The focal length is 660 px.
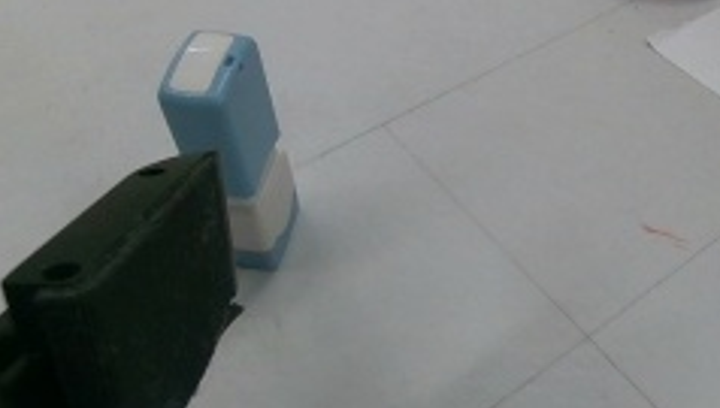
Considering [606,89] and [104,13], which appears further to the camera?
[104,13]

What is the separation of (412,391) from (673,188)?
0.10 metres

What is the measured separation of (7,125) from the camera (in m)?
0.22

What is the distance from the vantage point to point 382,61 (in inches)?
8.97

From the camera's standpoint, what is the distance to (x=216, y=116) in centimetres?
13.6

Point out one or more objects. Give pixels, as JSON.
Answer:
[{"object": "stamp", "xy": [231, 146]}]

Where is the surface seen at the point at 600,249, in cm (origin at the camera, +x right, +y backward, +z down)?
(6.7, -17.5, 1.2)

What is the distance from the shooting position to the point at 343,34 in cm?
23.8

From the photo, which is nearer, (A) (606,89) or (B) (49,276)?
(B) (49,276)

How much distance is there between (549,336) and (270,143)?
0.08 meters

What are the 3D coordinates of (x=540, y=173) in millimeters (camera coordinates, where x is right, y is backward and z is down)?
(54, -193, -9)

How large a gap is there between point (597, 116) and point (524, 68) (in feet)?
0.10

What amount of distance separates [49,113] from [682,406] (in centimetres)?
20.3

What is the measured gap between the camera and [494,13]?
0.791ft

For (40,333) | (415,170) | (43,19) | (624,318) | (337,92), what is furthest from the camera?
(43,19)

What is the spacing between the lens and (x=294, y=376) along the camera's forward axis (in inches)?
6.26

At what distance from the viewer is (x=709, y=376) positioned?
5.93 inches

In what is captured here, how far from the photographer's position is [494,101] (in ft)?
0.70
